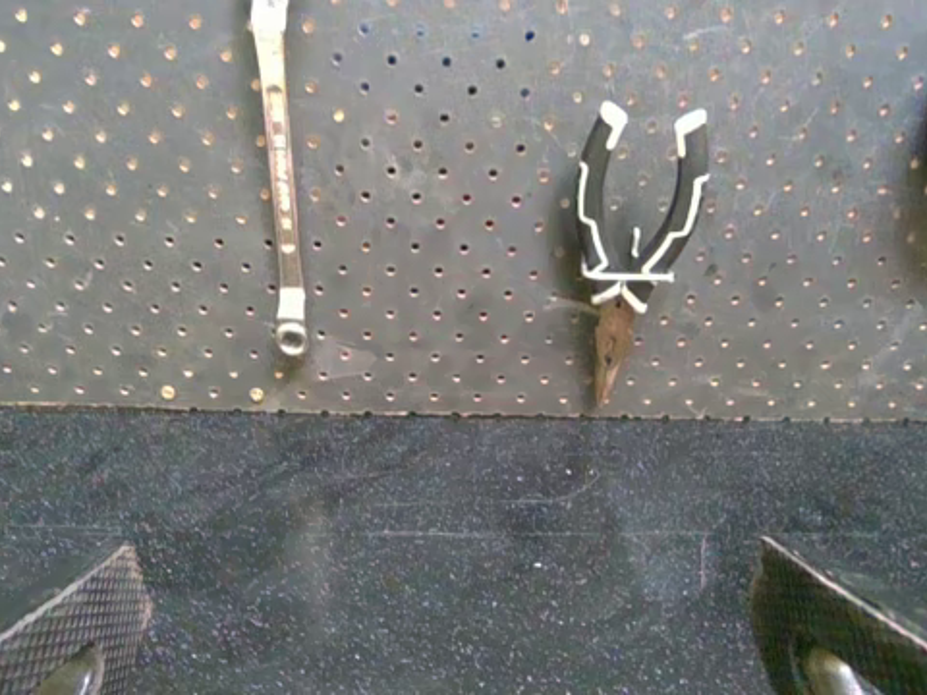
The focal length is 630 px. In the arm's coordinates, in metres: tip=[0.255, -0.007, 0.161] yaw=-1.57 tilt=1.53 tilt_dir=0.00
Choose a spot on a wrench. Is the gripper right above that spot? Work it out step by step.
Wrench: pixel (275, 176)
Going straight down, the gripper lands: below the picture
Offset right in the picture ≈ -0.093 m
Offset up in the picture ≈ 0.237 m
Picture right, in the arm's axes = (cos(yaw), sin(yaw)) = (cos(-1.57), sin(-1.57)) = (0.001, -1.000)
Picture up, in the arm's axes = (-sin(yaw), cos(yaw)) = (1.000, 0.001)
Move = offset right * picture right + offset up * picture up = -0.093 * (0.001, -1.000) + 0.237 * (1.000, 0.001) = (0.237, 0.093) m
New position = tip + move = (0.255, -0.007) + (0.237, 0.093) = (0.492, 0.086) m
Distance to move = sqrt(0.237^2 + 0.093^2) = 0.255 m
Lined up (within 0.02 m)? 0.255 >= 0.02, so no
